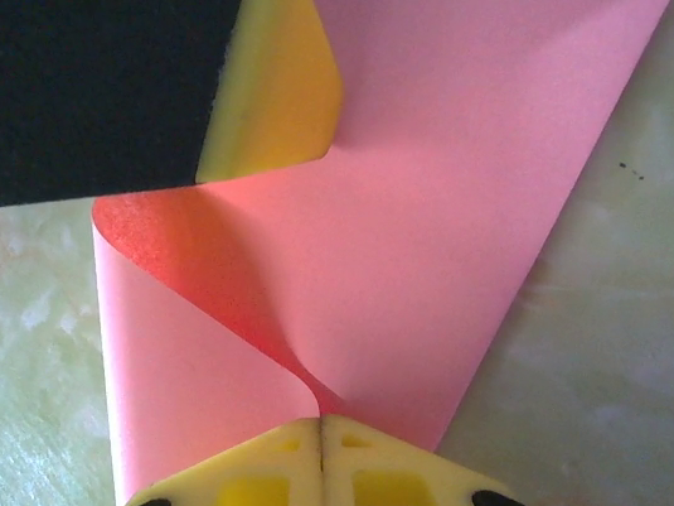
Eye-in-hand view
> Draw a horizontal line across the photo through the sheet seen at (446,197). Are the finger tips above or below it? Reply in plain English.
In the photo, the finger tips are below the sheet seen at (446,197).
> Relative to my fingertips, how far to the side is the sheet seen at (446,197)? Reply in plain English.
The TCP must translate sideways to align with the sheet seen at (446,197), by 2.4 cm right.
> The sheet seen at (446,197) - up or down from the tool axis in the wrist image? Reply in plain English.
As shown by the wrist cam, the gripper reaches the sheet seen at (446,197) in aim by moving up.
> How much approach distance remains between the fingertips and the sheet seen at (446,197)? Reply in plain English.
Counting only the direction the gripper points, the sheet seen at (446,197) is ahead of the jaw tips by 2.0 cm.
